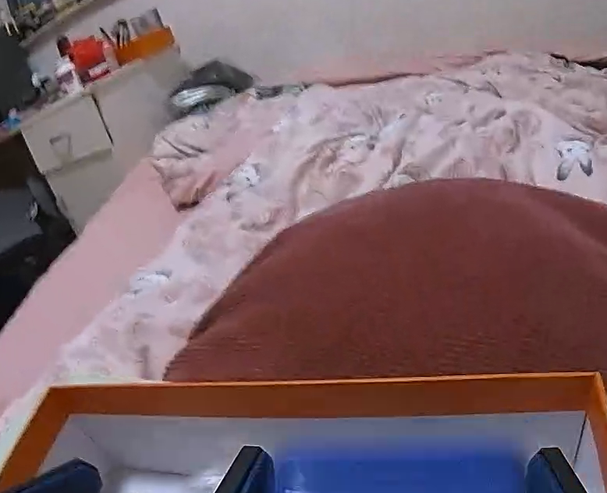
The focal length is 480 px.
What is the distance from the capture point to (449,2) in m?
1.136

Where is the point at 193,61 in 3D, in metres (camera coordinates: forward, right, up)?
(1.376, -0.353, 0.573)

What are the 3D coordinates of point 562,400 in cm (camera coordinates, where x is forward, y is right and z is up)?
(15.9, 9.9, -5.8)

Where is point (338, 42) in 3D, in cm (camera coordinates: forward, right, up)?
(126.6, 7.7, 57.8)

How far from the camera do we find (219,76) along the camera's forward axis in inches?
53.17

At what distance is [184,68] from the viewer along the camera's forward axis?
138.1 centimetres

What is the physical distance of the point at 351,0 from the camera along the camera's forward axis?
1.194 metres

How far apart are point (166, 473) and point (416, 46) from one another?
1.260 m

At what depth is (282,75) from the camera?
134.9 centimetres

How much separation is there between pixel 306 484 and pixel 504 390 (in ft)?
0.334

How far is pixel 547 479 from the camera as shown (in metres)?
0.079

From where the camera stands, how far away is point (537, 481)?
8.2cm

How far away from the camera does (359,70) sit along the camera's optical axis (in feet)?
4.238

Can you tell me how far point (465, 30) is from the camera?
1165 millimetres
